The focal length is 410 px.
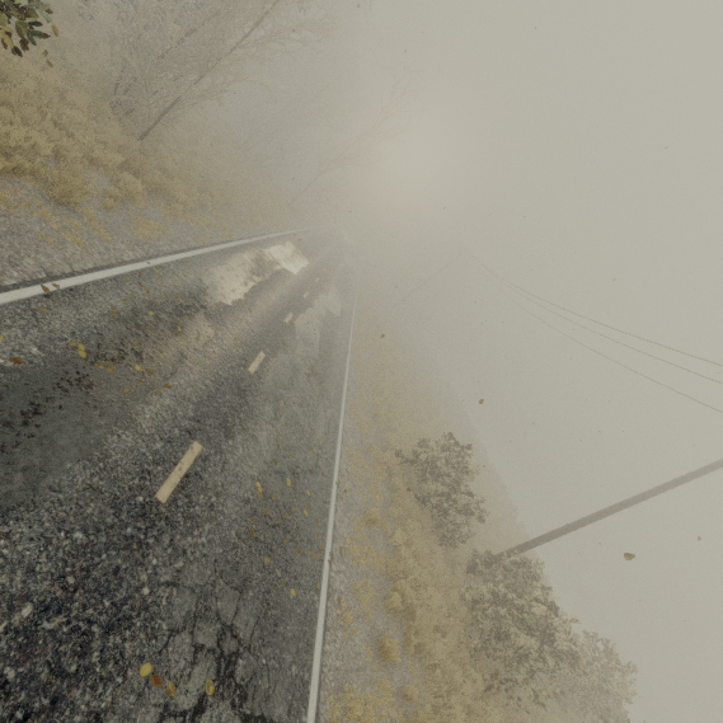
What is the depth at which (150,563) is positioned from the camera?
5207mm

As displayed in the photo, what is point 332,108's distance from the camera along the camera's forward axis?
34392 millimetres

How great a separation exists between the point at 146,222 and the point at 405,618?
495 inches

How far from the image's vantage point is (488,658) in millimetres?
10951

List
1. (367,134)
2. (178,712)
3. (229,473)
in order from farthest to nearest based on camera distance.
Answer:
1. (367,134)
2. (229,473)
3. (178,712)

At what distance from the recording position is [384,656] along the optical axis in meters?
8.29

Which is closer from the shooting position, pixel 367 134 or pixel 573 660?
pixel 573 660

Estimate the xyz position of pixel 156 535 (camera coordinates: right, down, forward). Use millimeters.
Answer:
(-2760, 2339, 5517)

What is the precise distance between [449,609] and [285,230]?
79.9ft

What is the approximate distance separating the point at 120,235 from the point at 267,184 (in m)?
26.3

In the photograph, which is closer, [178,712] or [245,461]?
[178,712]

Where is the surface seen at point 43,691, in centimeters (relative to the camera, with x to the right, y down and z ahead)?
(-283, 294, 367)

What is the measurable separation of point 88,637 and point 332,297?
22.7 meters

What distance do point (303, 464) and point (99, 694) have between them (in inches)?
241

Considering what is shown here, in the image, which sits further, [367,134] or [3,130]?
[367,134]

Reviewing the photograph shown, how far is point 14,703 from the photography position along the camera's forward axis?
3478 mm

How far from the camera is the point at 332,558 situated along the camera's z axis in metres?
8.89

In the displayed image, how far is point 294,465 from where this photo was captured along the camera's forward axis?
9581mm

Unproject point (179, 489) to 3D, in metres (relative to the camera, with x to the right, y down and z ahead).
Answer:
(-2.81, 1.97, 6.31)

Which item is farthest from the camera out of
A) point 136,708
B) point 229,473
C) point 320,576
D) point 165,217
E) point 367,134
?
point 367,134

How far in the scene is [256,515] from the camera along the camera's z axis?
7.42m
